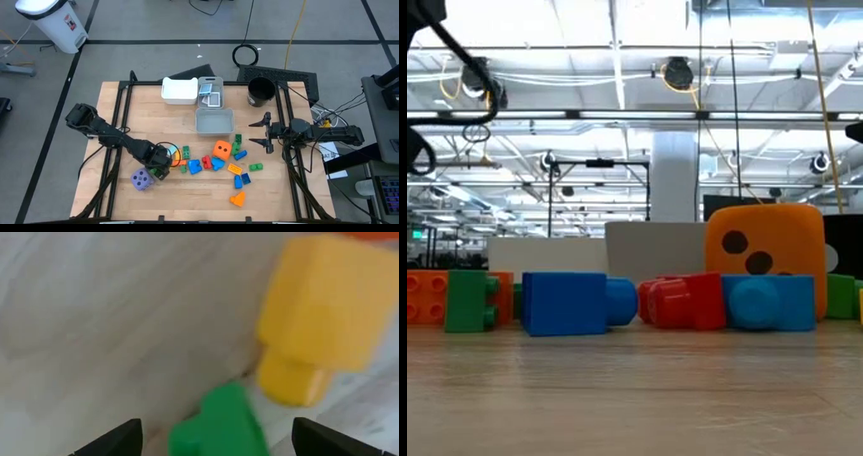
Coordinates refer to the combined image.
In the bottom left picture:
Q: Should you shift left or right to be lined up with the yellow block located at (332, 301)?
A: right
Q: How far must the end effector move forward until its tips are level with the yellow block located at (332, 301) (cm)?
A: roughly 0.6 centimeters
